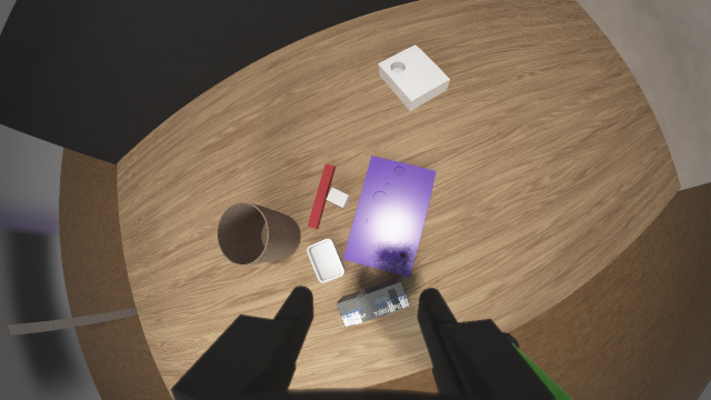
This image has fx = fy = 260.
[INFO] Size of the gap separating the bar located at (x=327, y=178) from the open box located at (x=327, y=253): 0.026 m
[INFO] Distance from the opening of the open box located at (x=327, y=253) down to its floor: 0.016 m
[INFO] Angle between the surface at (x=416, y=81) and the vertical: 90°
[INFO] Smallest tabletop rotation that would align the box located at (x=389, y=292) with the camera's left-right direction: 21°
